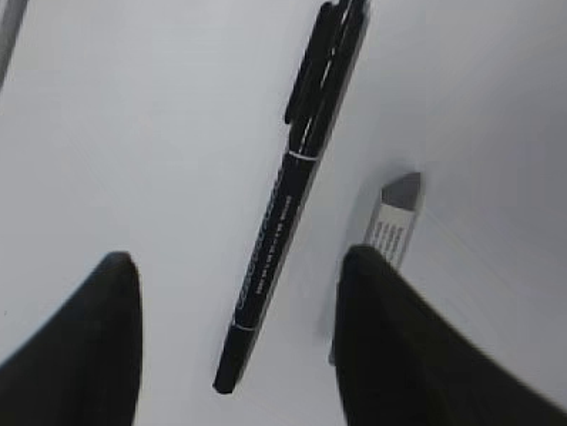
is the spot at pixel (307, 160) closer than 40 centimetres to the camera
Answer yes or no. Yes.
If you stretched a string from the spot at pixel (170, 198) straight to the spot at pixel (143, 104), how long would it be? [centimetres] 3.2 centimetres.
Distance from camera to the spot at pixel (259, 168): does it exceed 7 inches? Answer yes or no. Yes.
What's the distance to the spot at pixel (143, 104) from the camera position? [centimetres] 21.9 centimetres.
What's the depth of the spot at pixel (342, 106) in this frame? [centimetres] 21.2 centimetres.
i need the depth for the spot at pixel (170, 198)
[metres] 0.229 metres.
